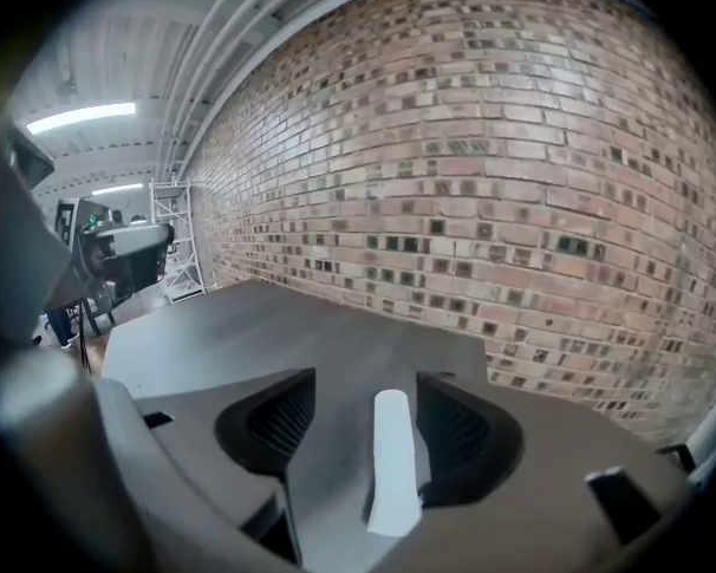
Question: Can you tell how far the spot at (x=385, y=249) is from the camera?
Answer: Close to 0.611 m.

Question: Can you tell how far the spot at (x=228, y=178) is from the camera?
Answer: Close to 1.142 m.

Question: Can you tell how far the spot at (x=421, y=174) is from the camera?
Answer: Close to 0.468 m.

Question: Can you tell how far the spot at (x=495, y=217) is from the camera?
Answer: Close to 0.396 m.

Question: Can you tell how far the spot at (x=388, y=140) is from the camera?
Answer: Close to 0.482 m.

Question: Can you tell how far the spot at (x=479, y=364) is from the camera?
Answer: Close to 0.355 m.

Question: From the camera, how far is the spot at (x=271, y=331)?
Answer: That's 0.504 m.

Question: How far apart are the spot at (x=228, y=178) and the spot at (x=495, y=217) in real space, point to point?
Answer: Roughly 1.780 m in a straight line.

